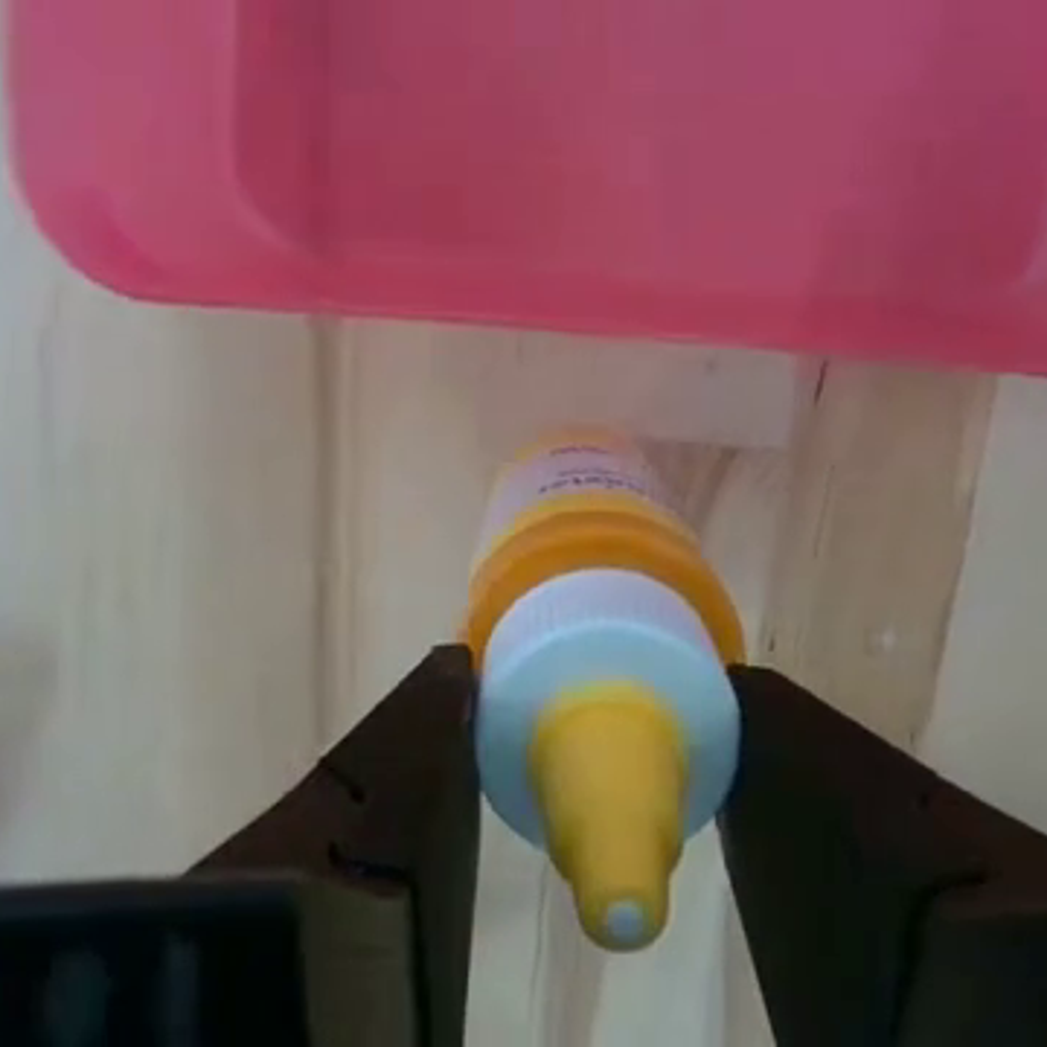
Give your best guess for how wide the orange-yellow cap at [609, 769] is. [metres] About 0.01 metres
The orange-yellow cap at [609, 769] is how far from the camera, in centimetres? About 8 centimetres
